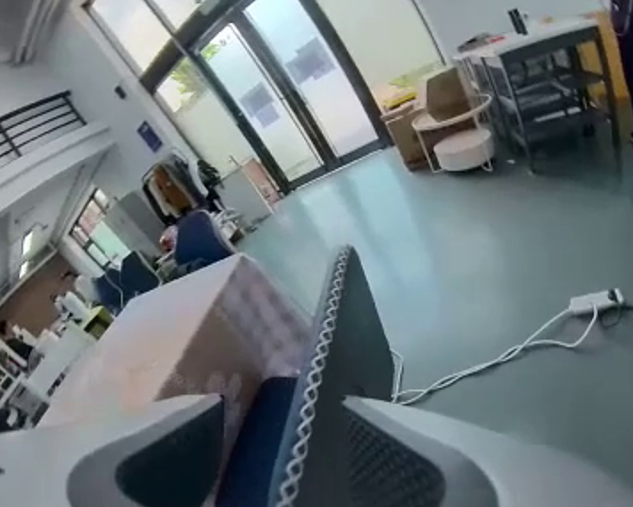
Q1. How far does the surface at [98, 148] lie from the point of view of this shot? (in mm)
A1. 3410 mm

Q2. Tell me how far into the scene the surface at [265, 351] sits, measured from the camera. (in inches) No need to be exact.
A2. 25 in

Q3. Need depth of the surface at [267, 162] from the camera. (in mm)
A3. 3788 mm

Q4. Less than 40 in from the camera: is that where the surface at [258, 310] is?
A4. yes

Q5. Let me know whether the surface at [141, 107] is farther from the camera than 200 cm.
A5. yes

